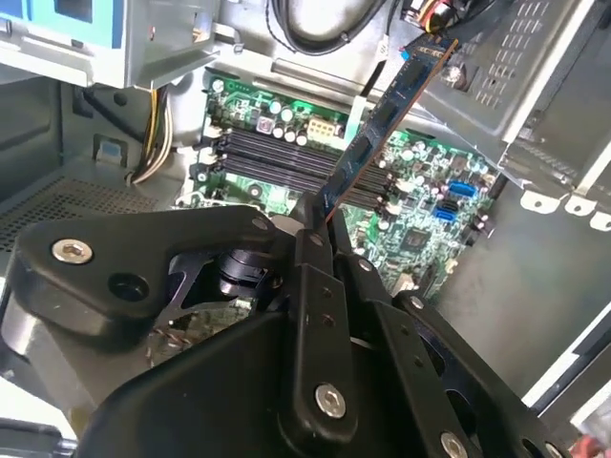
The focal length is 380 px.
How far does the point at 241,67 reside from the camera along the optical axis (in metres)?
0.269

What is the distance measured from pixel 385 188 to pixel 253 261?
212mm

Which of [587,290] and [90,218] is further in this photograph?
[587,290]

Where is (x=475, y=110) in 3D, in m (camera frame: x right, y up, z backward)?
(0.087, 0.060, -0.190)

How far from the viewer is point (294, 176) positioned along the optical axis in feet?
0.972

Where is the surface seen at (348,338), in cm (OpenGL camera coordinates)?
(0.9, -2.3, -8.0)

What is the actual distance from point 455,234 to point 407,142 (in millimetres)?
98

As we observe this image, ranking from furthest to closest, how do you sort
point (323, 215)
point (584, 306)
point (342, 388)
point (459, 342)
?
point (584, 306) > point (323, 215) > point (459, 342) > point (342, 388)

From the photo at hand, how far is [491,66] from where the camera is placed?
0.184 meters

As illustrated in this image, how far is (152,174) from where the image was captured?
30.8 cm

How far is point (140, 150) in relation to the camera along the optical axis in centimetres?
30.0

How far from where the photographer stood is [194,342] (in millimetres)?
346

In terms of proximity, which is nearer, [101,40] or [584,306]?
[101,40]

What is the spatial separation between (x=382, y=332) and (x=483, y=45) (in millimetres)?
178

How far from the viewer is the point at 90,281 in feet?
0.214

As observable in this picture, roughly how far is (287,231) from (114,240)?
0.198 feet

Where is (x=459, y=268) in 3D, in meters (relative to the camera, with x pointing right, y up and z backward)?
(0.141, -0.037, -0.343)

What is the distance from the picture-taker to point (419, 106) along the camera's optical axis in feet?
0.940

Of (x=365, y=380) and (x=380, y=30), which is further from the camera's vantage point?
(x=380, y=30)

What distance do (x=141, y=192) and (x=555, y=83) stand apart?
31.9cm

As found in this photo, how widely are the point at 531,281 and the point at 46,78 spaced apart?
1.199ft

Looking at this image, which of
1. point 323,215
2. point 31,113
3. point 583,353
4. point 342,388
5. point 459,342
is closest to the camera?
point 342,388

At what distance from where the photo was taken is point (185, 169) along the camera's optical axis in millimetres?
308
